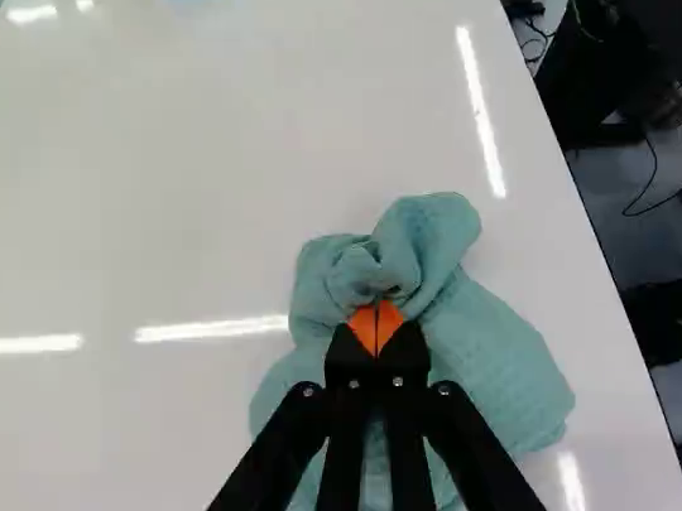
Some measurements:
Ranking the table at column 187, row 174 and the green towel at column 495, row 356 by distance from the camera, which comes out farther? table
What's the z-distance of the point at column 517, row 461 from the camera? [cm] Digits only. 17.7
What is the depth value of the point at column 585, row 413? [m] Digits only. 0.181
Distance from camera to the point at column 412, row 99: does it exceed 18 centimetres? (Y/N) Y.
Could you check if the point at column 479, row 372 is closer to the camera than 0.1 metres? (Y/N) N.
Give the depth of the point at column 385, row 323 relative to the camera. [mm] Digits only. 159
